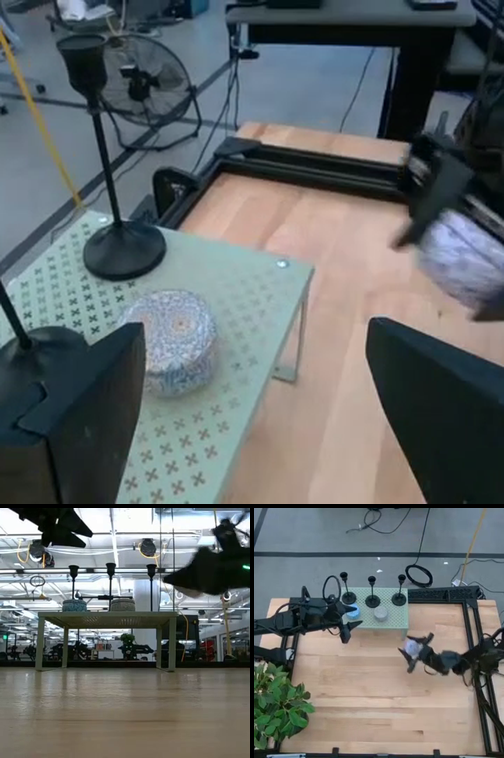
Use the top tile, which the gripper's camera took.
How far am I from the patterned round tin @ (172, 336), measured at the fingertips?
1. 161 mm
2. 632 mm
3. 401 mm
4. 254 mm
1.

